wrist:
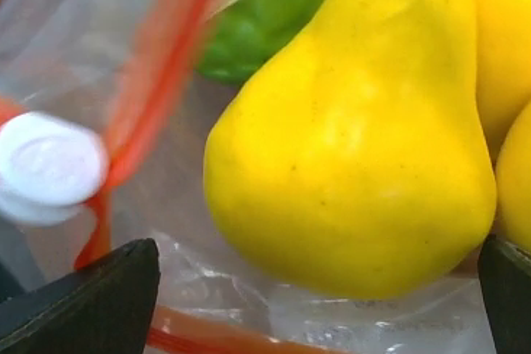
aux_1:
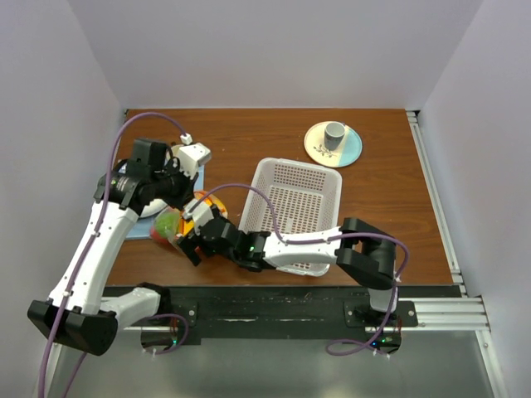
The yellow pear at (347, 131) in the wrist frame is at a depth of 12.0 cm.
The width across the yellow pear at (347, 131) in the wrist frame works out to 7.4 cm.
